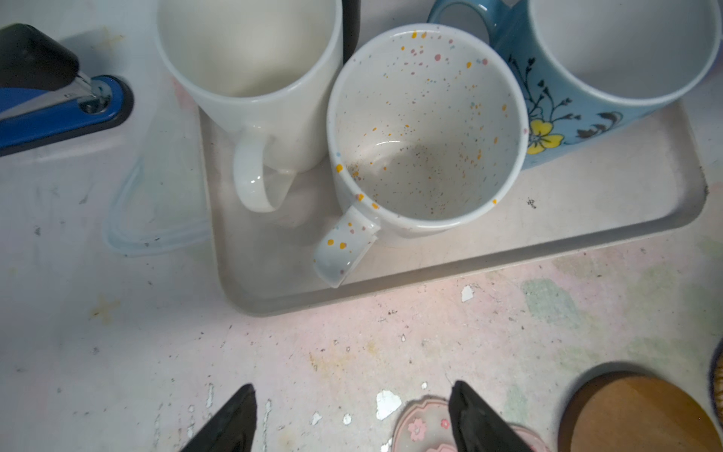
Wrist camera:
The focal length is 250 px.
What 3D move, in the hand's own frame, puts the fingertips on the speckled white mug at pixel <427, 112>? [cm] It's 5.0 cm right, 8.6 cm up and 11.8 cm forward.
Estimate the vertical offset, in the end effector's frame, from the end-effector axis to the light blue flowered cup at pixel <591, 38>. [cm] Go 12.0 cm up.
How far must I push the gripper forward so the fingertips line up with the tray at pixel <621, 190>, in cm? 14.3 cm from the fingertips.
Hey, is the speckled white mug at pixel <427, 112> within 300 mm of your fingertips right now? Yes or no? yes
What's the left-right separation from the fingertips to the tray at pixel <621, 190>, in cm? 22.5 cm right.
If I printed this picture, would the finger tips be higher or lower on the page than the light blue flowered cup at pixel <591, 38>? In the picture, the finger tips appear lower than the light blue flowered cup at pixel <591, 38>.
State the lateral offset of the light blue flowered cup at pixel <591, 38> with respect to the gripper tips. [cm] It's 13.3 cm right.
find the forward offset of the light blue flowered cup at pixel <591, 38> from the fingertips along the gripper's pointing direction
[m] I'd say 0.110 m.
